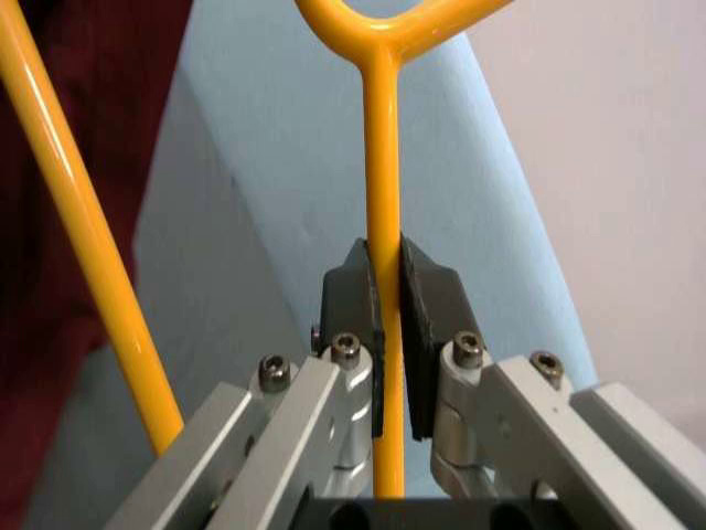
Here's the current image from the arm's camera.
For this image, determine the depth of the point at (478, 288). Use millimetres. Roughly is fine. Answer in JSON.
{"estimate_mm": 479}
What's the range from the camera to the point at (459, 48), in millimetres? Roughly is fine. Answer in JSON.
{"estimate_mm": 471}
Going by depth from the camera, is the point at (377, 130) the nearer one relative to the point at (496, 213)? Answer in JSON.
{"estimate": true}
I need to know: is the point at (428, 25) over 60 millimeters from the camera? Answer in JSON.
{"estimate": true}
How far from the camera would you say the point at (512, 248) is, in millimetres? Roughly is fine. Answer in JSON.
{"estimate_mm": 464}
What's the z-distance of the point at (356, 220) from the camera, in millimetres? Roughly is fine. Answer in JSON.
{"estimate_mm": 519}
